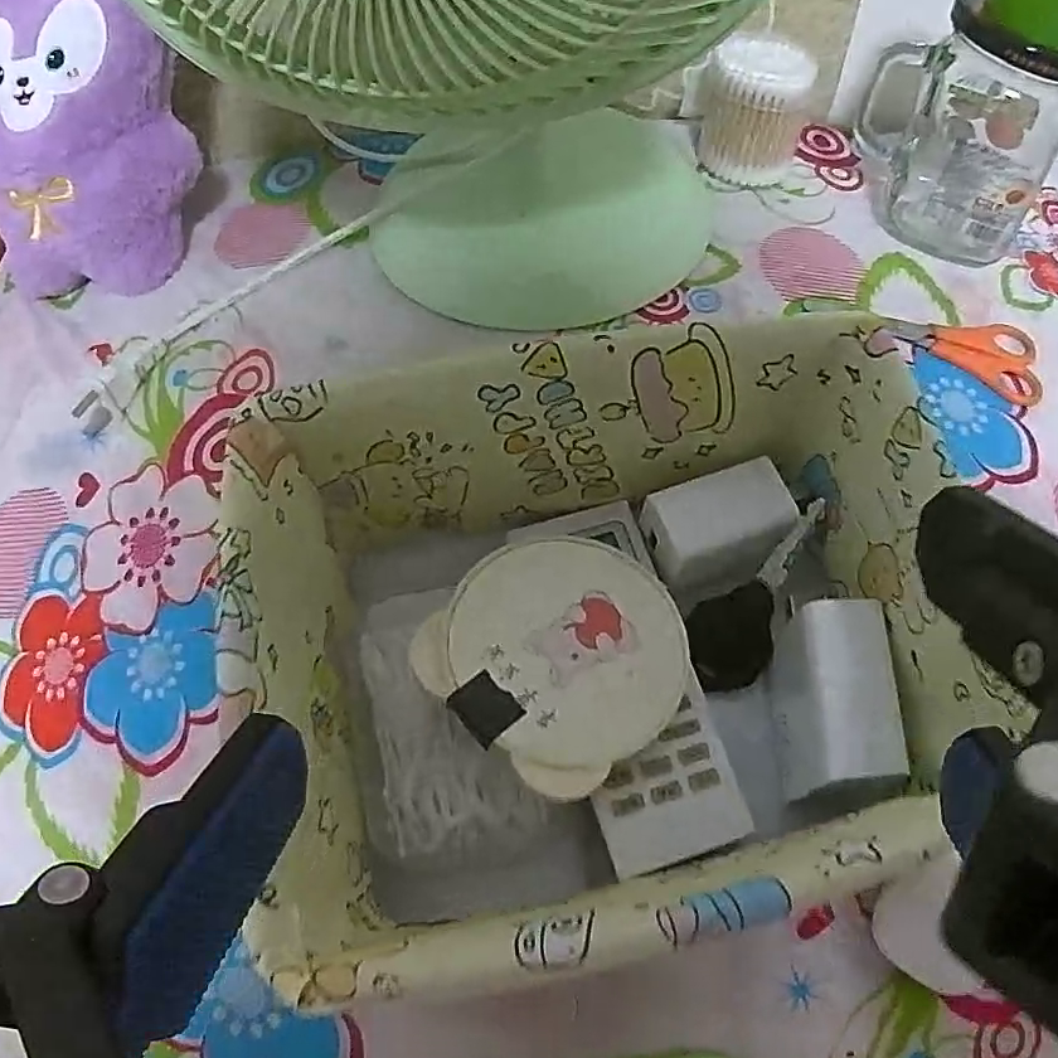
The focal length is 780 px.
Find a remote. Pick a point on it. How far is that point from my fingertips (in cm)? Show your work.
Where the fingertips would meet: pixel (616, 703), depth ≈ 13.1 cm
Remote: pixel (673, 786), depth ≈ 22.1 cm
Forward = object depth − fingertip depth = 22.1 − 13.1 = 9.0 cm
Right of the fingertips ≈ 1.7 cm
Down from the fingertips ≈ 5.0 cm
Total distance = √(forward² + right² + down²) = √(9.0² + 1.7² + 5.0²) = 10.4 cm
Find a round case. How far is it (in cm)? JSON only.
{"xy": [569, 641], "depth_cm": 22.5}
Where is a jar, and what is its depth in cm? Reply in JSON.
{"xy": [975, 150], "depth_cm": 32.3}
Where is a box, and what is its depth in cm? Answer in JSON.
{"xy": [305, 528], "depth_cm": 22.2}
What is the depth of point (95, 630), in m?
0.259
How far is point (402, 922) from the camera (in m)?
0.208
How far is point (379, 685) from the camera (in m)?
0.238
